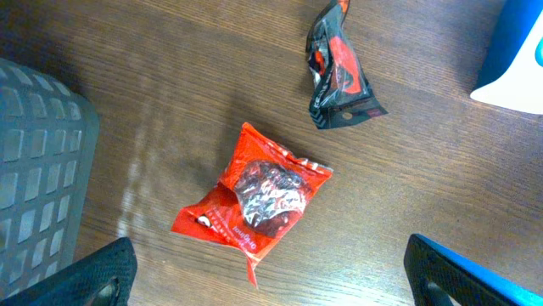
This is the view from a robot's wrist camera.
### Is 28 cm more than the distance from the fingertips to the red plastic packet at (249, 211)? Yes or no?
yes

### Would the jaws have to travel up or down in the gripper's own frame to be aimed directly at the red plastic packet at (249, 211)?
down

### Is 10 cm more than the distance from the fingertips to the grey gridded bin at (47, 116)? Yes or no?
no

